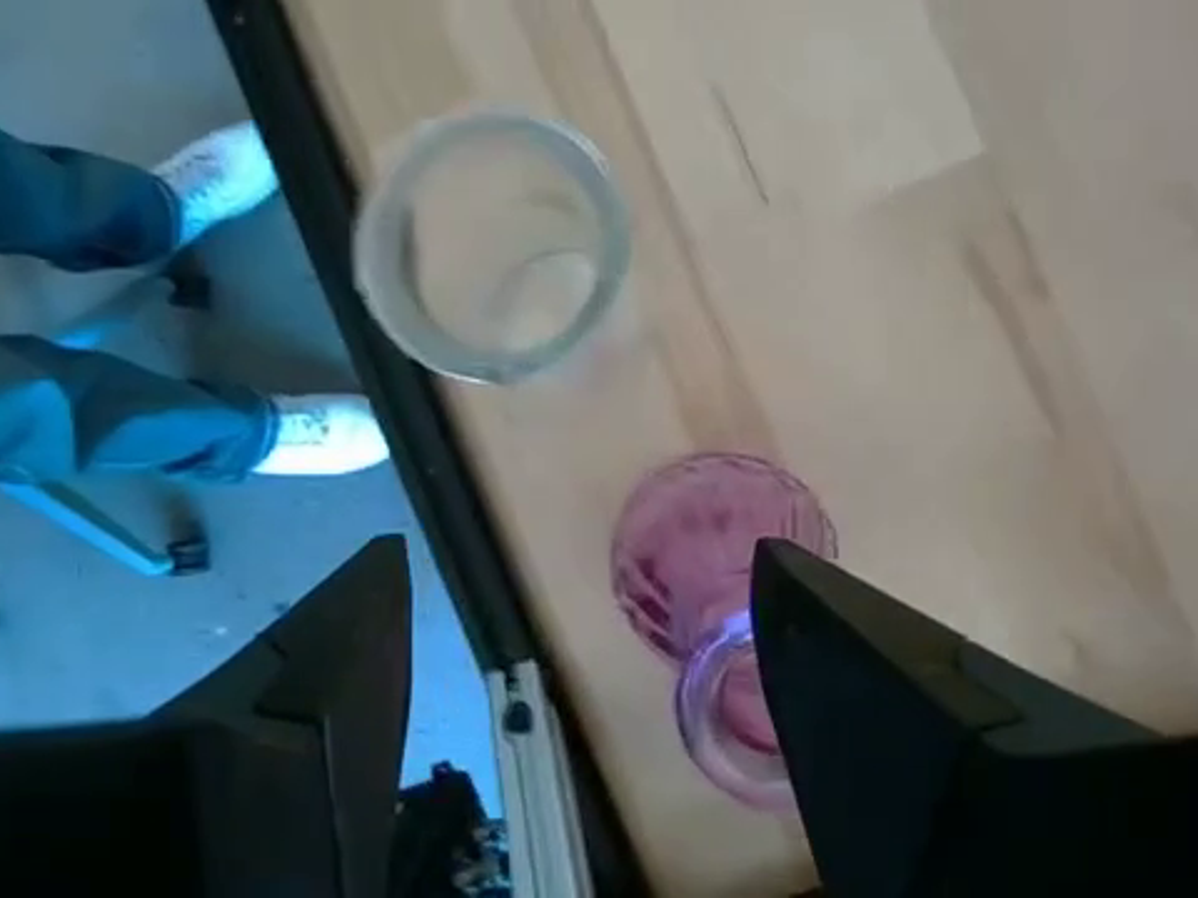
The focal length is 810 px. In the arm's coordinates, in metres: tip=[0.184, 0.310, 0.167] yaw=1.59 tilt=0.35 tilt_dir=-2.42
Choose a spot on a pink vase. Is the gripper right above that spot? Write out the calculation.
Pink vase: pixel (717, 599)
Going straight down, the gripper lands at: (675, 451)
Error right in the picture: about 0.015 m
Error up in the picture: about -0.048 m
Picture right, in the arm's axes = (cos(yaw), sin(yaw)) = (cos(1.59), sin(1.59)) = (-0.019, 1.000)
Picture up, in the arm's axes = (-sin(yaw), cos(yaw)) = (-1.000, -0.019)
Move = error right * picture right + error up * picture up = 0.015 * (-0.019, 1.000) + (-0.048) * (-1.000, -0.019) = (0.048, 0.016) m
Target = tip + move = (0.184, 0.310) + (0.048, 0.016) = (0.232, 0.326) m
Distance to move = sqrt(0.048^2 + 0.016^2) = 0.051 m
Lined up (within 0.02 m)? 0.051 >= 0.02, so no
